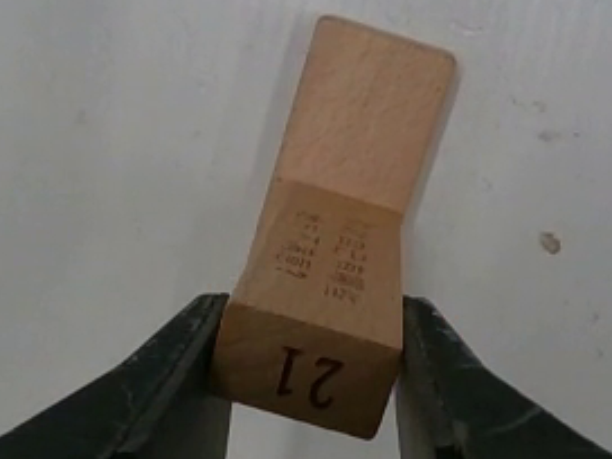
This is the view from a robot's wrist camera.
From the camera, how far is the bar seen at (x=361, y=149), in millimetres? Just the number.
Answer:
185
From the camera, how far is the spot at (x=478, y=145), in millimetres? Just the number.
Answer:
195
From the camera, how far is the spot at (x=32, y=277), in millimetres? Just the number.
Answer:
219
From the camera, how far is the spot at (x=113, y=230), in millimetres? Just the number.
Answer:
212
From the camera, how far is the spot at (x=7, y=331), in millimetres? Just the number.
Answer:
224
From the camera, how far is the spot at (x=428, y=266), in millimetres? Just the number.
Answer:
204
